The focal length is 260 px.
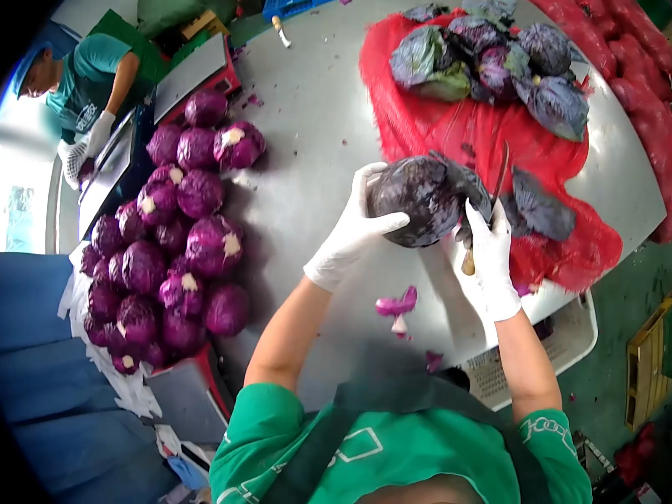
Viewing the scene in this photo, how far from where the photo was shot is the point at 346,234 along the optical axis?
32.6 cm

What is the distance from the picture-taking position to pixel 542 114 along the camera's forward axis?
13.21 inches

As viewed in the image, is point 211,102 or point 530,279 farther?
point 211,102

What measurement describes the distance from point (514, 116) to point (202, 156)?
27.02 inches

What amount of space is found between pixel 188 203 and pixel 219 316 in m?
0.24

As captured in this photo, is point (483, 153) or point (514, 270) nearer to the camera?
point (514, 270)

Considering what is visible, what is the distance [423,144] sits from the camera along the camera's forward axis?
441 millimetres

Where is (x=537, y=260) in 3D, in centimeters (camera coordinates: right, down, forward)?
(36.7, 1.5, 36.8)

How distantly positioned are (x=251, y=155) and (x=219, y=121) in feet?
0.58

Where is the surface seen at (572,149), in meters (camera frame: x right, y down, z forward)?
(0.516, -0.237, 0.358)

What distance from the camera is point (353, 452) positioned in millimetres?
175

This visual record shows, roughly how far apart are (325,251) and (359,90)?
0.40 m

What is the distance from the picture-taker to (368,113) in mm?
492

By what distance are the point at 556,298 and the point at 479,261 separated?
307 millimetres

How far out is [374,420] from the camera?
0.704ft

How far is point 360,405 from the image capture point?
246 mm

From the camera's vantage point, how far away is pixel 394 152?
48.0cm

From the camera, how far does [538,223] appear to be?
0.39m

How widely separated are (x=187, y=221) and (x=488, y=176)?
64.8 cm

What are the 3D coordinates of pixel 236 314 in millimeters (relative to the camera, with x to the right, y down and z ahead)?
(-196, 120, 468)

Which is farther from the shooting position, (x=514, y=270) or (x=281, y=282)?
(x=281, y=282)
